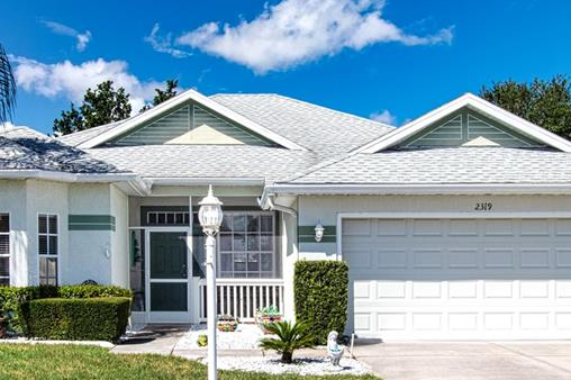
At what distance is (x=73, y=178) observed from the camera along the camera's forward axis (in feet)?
44.9

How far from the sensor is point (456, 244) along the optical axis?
13.2m

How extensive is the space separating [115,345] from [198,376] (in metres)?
3.46

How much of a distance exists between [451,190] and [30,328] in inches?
328

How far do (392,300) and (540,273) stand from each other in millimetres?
2914

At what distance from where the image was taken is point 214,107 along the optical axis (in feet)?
59.3

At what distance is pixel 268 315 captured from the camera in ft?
45.3

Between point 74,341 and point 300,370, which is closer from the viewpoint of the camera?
point 300,370

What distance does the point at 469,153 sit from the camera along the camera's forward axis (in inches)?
578

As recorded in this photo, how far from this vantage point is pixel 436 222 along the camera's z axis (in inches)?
522

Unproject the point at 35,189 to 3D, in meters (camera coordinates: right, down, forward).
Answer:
(-5.11, -0.01, 13.54)

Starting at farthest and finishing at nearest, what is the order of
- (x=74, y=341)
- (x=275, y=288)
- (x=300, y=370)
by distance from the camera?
(x=275, y=288), (x=74, y=341), (x=300, y=370)

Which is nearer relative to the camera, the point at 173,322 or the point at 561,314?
the point at 561,314

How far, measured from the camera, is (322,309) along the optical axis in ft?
38.9

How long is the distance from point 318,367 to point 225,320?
14.7 ft

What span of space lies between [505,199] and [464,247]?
1.20m

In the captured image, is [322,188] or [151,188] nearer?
[322,188]

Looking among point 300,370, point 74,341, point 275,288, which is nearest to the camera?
point 300,370

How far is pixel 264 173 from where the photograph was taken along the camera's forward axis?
1579 centimetres

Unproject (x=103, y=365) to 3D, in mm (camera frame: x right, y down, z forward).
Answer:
(-2675, 2591, 9638)

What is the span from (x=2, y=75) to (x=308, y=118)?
36.0 feet

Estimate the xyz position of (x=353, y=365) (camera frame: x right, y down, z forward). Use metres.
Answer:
(1.02, 2.67, 10.09)

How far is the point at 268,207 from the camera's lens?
13.9 meters
